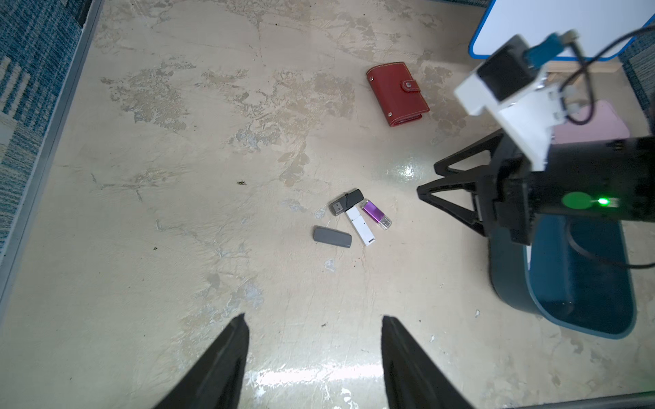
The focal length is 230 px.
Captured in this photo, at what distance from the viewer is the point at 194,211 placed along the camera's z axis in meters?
0.311

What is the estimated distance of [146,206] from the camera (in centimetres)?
30.4

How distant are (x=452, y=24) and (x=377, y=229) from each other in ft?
1.535

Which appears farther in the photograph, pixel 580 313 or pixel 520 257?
pixel 580 313

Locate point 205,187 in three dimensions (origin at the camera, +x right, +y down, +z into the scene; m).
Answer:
(-0.159, -0.016, 0.322)

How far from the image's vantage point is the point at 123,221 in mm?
295

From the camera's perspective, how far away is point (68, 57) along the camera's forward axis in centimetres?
38.1

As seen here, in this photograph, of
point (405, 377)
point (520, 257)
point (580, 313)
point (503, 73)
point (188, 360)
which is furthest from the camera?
point (580, 313)

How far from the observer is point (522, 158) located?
0.641 ft

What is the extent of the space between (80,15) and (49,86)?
5.69 inches

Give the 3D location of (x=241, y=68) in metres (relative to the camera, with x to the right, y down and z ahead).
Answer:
(-0.132, -0.207, 0.386)

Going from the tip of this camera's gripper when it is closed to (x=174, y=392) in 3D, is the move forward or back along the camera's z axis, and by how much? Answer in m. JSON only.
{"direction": "back", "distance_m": 0.035}

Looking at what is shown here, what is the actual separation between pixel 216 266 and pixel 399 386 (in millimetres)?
271

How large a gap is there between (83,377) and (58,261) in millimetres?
127

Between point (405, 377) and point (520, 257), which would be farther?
point (520, 257)

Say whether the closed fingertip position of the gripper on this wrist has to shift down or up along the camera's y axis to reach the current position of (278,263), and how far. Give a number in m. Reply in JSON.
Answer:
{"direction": "down", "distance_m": 0.030}

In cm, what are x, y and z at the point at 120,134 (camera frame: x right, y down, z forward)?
(-28.2, -8.7, 32.5)

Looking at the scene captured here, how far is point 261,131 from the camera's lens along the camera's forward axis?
35.9cm

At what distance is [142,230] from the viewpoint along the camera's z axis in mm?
295

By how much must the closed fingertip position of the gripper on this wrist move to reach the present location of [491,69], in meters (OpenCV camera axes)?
(0.127, -0.141, 0.075)

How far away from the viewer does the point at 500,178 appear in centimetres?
19.7

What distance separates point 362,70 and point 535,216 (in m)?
0.348

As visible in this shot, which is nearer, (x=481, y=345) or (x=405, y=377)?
(x=405, y=377)

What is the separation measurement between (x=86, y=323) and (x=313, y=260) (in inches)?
10.57

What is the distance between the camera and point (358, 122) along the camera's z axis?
39.1cm

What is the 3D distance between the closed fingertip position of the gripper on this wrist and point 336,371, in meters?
0.243

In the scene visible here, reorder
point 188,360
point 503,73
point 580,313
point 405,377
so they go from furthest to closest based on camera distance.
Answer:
point 580,313
point 188,360
point 503,73
point 405,377
